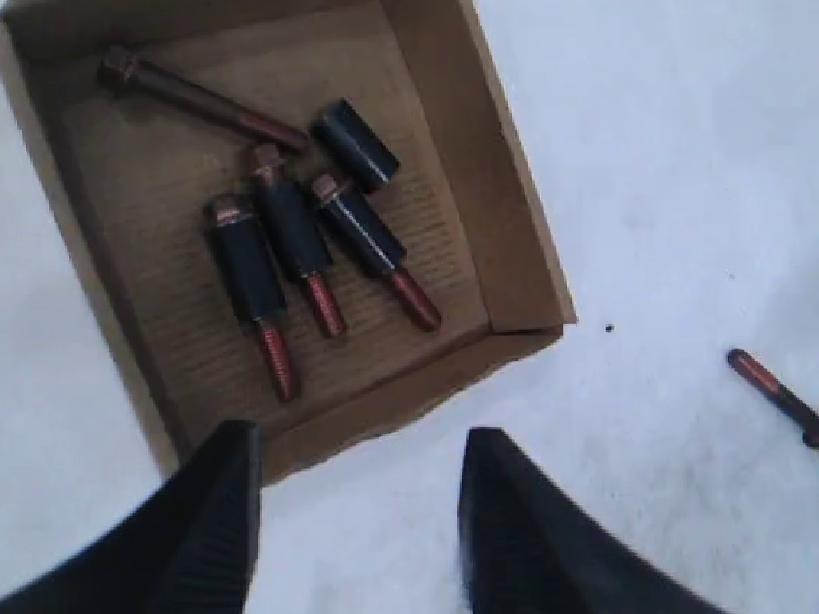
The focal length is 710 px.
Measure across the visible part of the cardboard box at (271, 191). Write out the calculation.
Real size ≈ 15.0 cm
Edge pixels: (75, 261), (507, 107)
Size in pixels = √((507 - 75)² + (261 - 107)²) = 459 px
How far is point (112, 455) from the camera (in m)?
0.23
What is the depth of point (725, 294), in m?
0.34
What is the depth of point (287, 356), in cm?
24.4
